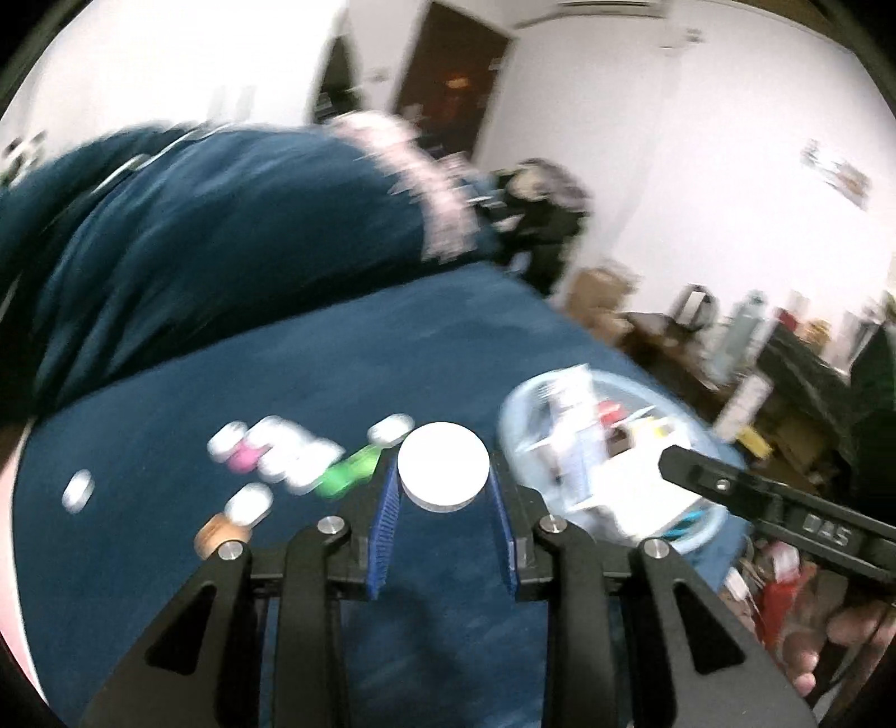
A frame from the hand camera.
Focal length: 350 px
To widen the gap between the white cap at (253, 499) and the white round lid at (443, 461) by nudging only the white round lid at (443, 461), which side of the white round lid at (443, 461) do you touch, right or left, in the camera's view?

Left.

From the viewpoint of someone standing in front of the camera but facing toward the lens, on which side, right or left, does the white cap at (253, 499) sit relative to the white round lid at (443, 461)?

Right.

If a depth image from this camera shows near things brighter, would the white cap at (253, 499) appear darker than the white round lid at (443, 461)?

Yes.

